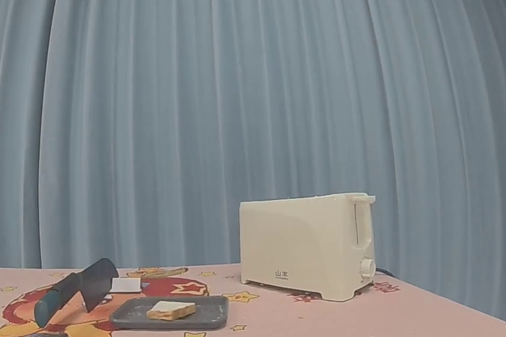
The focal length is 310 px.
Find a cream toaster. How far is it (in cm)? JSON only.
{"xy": [307, 244], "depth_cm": 47.6}
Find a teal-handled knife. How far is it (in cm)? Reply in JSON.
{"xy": [77, 286], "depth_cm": 41.1}
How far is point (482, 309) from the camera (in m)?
1.284
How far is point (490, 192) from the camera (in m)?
1.313
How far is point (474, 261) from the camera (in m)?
1.301
